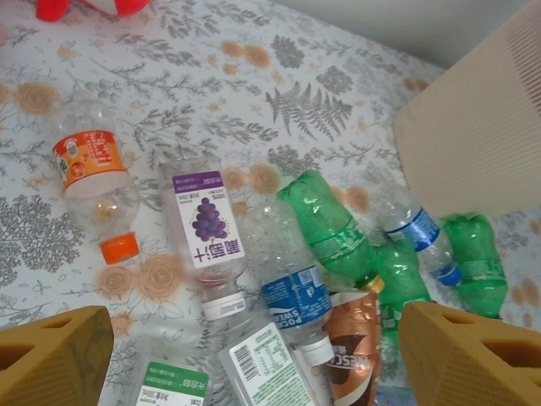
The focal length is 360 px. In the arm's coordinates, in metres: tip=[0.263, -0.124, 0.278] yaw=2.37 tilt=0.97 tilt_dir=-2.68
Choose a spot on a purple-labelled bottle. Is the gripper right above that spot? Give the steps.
Purple-labelled bottle: pixel (209, 219)
Going straight down, the gripper lands at: (127, 348)
Gap right in the image ≈ 0.057 m
Gap up in the image ≈ 0.115 m
Image right, in the arm's axes = (cos(yaw), sin(yaw)) = (cos(2.37), sin(2.37)) = (-0.717, 0.697)
Image up, in the arm's axes = (-sin(yaw), cos(yaw)) = (-0.697, -0.717)
Move = gap right * image right + gap up * image up = 0.057 * (-0.717, 0.697) + 0.115 * (-0.697, -0.717) = (-0.121, -0.043) m
Target = tip + move = (0.263, -0.124) + (-0.121, -0.043) = (0.142, -0.167) m
Distance to move = sqrt((-0.121)^2 + (-0.043)^2) = 0.128 m
Lined up (within 0.02 m)? 0.128 >= 0.02, so no
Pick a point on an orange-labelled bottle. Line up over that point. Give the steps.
Orange-labelled bottle: pixel (90, 157)
Going straight down, the gripper lands at: (127, 348)
Gap right in the image ≈ -0.057 m
Gap up in the image ≈ 0.146 m
Image right, in the arm's axes = (cos(yaw), sin(yaw)) = (cos(2.37), sin(2.37)) = (-0.717, 0.697)
Image up, in the arm's axes = (-sin(yaw), cos(yaw)) = (-0.697, -0.717)
Move = gap right * image right + gap up * image up = -0.057 * (-0.717, 0.697) + 0.146 * (-0.697, -0.717) = (-0.061, -0.144) m
Target = tip + move = (0.263, -0.124) + (-0.061, -0.144) = (0.202, -0.268) m
Distance to move = sqrt((-0.061)^2 + (-0.144)^2) = 0.156 m
Lined up to begin with (within 0.02 m)? 0.156 >= 0.02, so no
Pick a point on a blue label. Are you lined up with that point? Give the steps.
Blue label: pixel (297, 298)
Going straight down, the gripper lands at: (127, 348)
Gap right in the image ≈ 0.143 m
Gap up in the image ≈ 0.041 m
Image right, in the arm's axes = (cos(yaw), sin(yaw)) = (cos(2.37), sin(2.37)) = (-0.717, 0.697)
Image up, in the arm's axes = (-sin(yaw), cos(yaw)) = (-0.697, -0.717)
Move = gap right * image right + gap up * image up = 0.143 * (-0.717, 0.697) + 0.041 * (-0.697, -0.717) = (-0.131, 0.070) m
Target = tip + move = (0.263, -0.124) + (-0.131, 0.070) = (0.132, -0.054) m
Distance to move = sqrt((-0.131)^2 + 0.070^2) = 0.149 m
Lined up (within 0.02 m)? 0.149 >= 0.02, so no
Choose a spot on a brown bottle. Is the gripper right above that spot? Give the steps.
Brown bottle: pixel (353, 343)
Going straight down, the gripper lands at: (127, 348)
Gap right in the image ≈ 0.209 m
Gap up in the image ≈ 0.003 m
Image right, in the arm's axes = (cos(yaw), sin(yaw)) = (cos(2.37), sin(2.37)) = (-0.717, 0.697)
Image up, in the arm's axes = (-sin(yaw), cos(yaw)) = (-0.697, -0.717)
Move = gap right * image right + gap up * image up = 0.209 * (-0.717, 0.697) + 0.003 * (-0.697, -0.717) = (-0.152, 0.144) m
Target = tip + move = (0.263, -0.124) + (-0.152, 0.144) = (0.111, 0.020) m
Distance to move = sqrt((-0.152)^2 + 0.144^2) = 0.209 m
Lined up (within 0.02 m)? 0.209 >= 0.02, so no
